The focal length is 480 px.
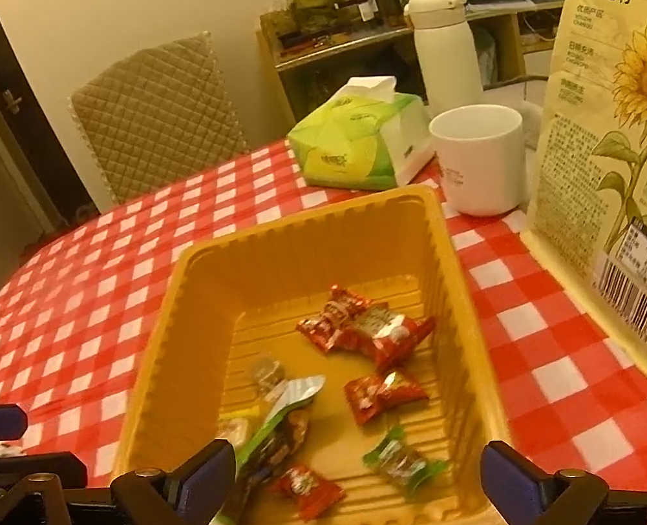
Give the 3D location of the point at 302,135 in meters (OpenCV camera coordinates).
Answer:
(-0.025, -0.144, 0.536)

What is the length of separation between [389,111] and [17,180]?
322.7 cm

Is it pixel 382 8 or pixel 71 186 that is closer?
pixel 382 8

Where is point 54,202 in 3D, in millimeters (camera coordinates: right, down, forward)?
(-1956, -496, 3125)

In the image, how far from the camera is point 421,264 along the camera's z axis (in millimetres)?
368

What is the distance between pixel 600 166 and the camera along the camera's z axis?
0.276 metres

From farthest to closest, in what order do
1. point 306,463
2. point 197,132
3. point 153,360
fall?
point 197,132, point 153,360, point 306,463

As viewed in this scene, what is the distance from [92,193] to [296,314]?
142.7 cm

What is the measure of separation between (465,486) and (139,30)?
4.827 ft

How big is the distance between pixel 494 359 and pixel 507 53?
3.519 feet

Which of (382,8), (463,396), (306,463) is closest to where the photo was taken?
(463,396)

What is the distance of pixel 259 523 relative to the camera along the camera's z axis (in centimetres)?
25.6

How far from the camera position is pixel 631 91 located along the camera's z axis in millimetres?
238

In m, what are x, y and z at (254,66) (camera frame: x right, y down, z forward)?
(-0.213, -0.603, 1.381)

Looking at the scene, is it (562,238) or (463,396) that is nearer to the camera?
(463,396)

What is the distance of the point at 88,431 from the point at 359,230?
0.947 ft

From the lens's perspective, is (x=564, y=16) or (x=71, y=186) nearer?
(x=564, y=16)

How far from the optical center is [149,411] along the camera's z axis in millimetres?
280

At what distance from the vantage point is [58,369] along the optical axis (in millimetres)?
462

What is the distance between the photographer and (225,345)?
38.4 cm

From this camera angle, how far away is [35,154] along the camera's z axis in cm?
292.3

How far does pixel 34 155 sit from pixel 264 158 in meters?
3.025

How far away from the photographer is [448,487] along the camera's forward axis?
0.239 metres
